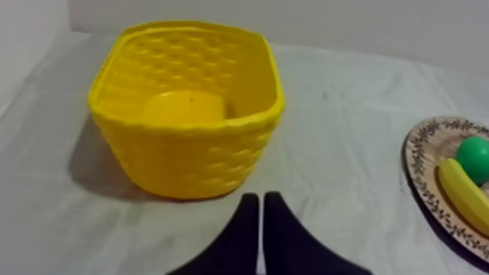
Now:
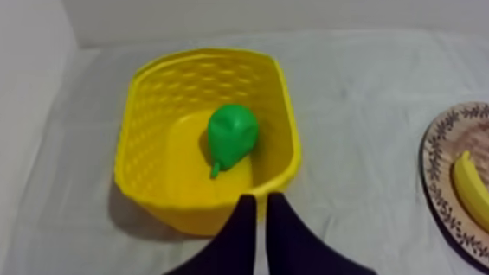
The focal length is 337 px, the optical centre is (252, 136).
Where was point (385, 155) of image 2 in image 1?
[367, 149]
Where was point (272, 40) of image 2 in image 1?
hidden
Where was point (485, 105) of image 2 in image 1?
[466, 121]
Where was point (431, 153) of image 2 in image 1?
[414, 151]
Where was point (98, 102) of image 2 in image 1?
[78, 75]
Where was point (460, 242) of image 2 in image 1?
[450, 232]
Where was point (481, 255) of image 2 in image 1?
[474, 247]
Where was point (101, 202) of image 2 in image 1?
[62, 158]
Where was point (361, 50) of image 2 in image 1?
[344, 65]
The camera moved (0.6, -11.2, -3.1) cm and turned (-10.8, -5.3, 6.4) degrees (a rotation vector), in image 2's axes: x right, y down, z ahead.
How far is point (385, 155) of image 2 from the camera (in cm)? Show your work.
In image 1: (367, 149)
Lens distortion: too large to triangulate
Estimated depth ≈ 46.1 cm
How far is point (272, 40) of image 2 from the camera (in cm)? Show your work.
In image 1: hidden, so can't triangulate
Estimated depth ≈ 64.2 cm
